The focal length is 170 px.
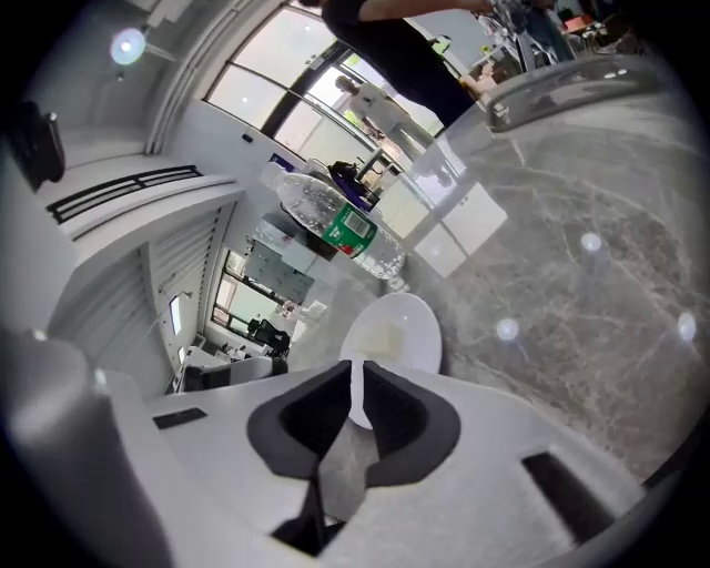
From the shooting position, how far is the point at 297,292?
12.105 feet

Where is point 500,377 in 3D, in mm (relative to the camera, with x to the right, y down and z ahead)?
(97, 66, 83)

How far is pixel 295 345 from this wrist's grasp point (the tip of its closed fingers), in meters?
0.435

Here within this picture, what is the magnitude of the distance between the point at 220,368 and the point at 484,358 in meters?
0.226

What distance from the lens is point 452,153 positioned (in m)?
0.299

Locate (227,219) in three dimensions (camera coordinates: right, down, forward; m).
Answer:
(-2.808, -1.338, 3.012)

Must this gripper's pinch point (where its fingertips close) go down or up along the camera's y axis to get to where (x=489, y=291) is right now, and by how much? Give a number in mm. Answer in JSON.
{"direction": "up", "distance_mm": 44}

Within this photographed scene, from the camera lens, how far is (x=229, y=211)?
2928 millimetres

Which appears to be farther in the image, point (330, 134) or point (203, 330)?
point (203, 330)

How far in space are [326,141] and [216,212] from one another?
8.789 ft

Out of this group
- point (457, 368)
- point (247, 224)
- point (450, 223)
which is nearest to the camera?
point (457, 368)

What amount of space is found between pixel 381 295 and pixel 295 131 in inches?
150.76

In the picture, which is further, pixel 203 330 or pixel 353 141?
pixel 203 330

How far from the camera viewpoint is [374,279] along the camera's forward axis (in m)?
0.301

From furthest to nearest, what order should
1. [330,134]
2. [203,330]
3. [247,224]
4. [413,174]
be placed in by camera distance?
[203,330] → [247,224] → [330,134] → [413,174]

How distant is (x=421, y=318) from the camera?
0.165m

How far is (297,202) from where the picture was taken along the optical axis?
18.1 cm

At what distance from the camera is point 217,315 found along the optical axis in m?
4.426

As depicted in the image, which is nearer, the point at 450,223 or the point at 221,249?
the point at 450,223

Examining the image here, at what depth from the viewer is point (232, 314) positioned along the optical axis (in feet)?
14.893

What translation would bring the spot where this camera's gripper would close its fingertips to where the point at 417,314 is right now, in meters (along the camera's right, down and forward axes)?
(0.072, -0.017, 0.065)

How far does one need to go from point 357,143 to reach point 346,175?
2.878 ft

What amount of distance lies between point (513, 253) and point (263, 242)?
3555mm

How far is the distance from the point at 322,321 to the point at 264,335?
11.655ft

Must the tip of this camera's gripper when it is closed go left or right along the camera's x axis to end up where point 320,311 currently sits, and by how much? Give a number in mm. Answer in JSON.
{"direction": "left", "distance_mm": 94}

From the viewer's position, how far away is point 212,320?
4436mm

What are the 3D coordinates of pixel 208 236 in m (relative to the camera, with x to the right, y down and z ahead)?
(-3.328, -0.976, 2.965)
